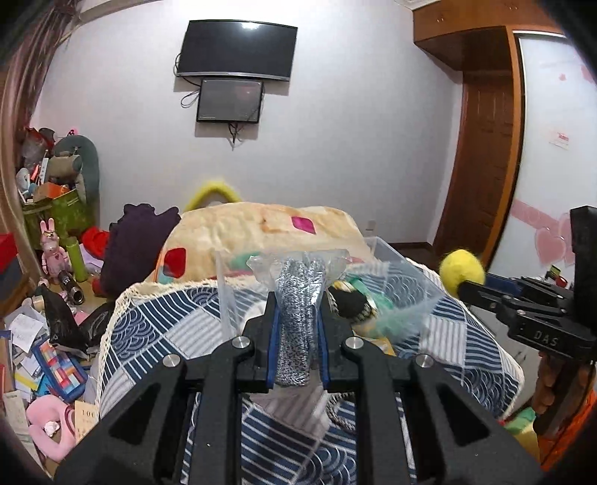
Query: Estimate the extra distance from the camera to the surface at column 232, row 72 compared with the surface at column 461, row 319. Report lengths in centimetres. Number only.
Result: 80.7
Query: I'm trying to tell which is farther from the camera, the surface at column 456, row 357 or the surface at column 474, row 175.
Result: surface at column 474, row 175
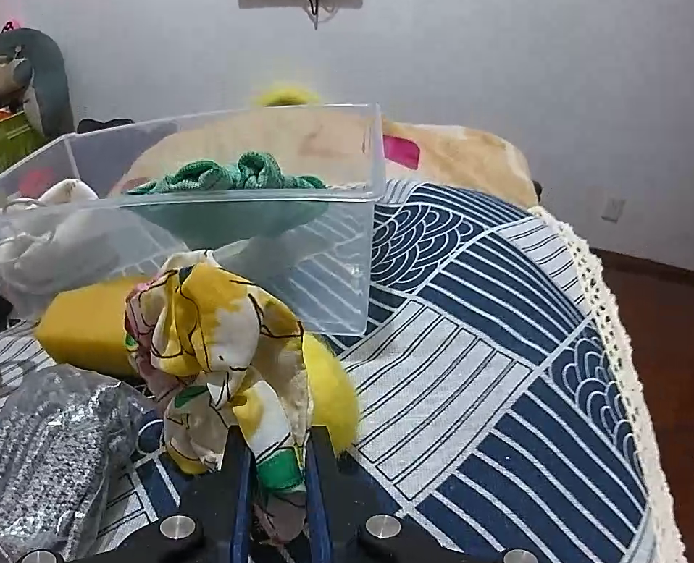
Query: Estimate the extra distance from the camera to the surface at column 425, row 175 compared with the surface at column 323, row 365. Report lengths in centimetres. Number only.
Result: 57.6
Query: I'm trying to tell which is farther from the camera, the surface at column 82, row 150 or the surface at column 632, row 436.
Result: surface at column 82, row 150
